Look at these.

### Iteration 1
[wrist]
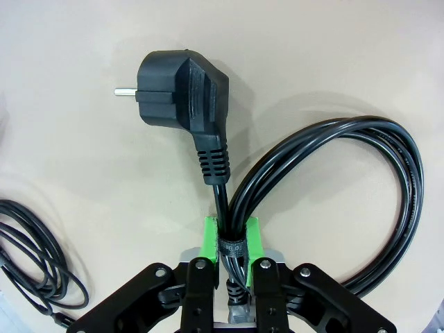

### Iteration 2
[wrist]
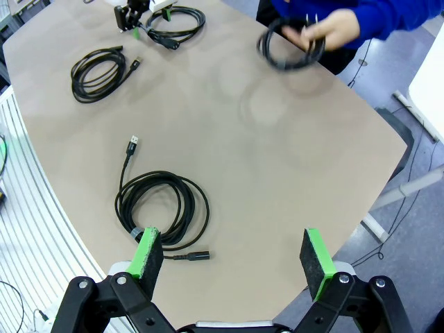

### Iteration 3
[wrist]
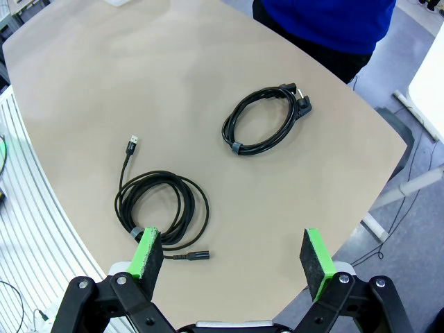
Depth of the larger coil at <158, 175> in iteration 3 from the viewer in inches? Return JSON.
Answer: {"result_in": 15.7}
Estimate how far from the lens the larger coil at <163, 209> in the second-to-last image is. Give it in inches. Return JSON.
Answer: {"result_in": 15.8}
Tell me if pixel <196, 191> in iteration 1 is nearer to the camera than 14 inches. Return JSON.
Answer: {"result": true}
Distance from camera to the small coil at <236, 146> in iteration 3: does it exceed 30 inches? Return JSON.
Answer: {"result": false}
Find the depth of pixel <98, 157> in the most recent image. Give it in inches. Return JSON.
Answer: {"result_in": 17.0}
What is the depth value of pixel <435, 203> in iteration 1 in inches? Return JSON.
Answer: {"result_in": 5.7}
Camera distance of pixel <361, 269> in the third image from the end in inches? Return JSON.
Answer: {"result_in": 6.6}
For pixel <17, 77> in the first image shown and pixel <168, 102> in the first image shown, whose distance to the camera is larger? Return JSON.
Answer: {"result": "pixel <17, 77> in the first image shown"}
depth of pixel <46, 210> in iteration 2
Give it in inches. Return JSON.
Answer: {"result_in": 21.5}
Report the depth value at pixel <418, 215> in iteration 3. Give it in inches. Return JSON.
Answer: {"result_in": 48.2}
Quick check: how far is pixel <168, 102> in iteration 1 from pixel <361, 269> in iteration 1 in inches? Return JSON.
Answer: {"result_in": 7.2}
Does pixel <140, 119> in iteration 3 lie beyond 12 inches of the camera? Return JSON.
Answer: {"result": true}
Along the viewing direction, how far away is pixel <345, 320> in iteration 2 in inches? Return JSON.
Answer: {"result_in": 42.6}
